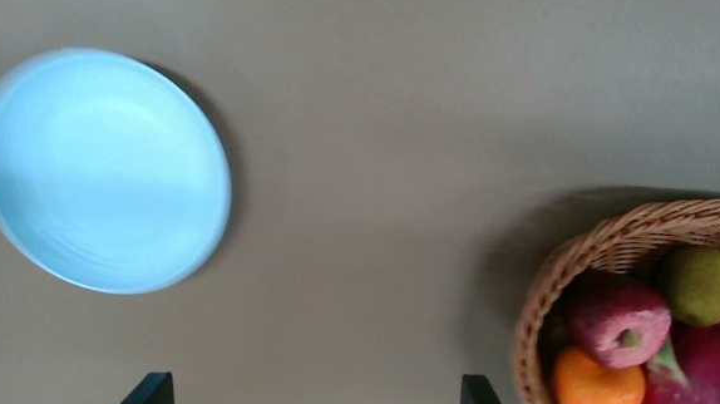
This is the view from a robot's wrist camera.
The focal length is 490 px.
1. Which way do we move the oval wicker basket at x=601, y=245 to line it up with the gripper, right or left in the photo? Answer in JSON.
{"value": "left"}
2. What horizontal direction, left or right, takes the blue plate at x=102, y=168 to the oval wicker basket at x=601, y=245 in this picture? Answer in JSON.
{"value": "right"}
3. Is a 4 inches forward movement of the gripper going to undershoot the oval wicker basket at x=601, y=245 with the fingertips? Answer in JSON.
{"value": true}
